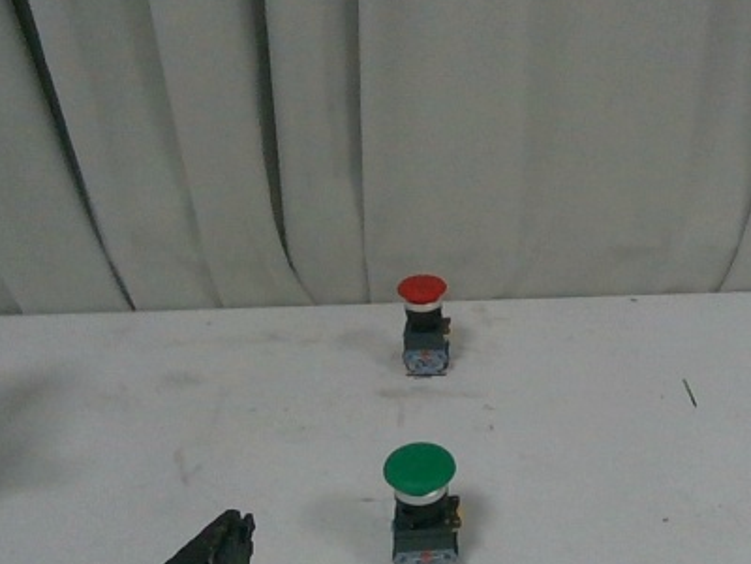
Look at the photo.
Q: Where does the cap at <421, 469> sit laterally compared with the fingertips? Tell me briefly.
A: Estimate: 3 centimeters to the left.
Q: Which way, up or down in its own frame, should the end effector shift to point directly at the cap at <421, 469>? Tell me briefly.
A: It's down in the gripper's frame.
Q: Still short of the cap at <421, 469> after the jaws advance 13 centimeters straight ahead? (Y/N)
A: Y
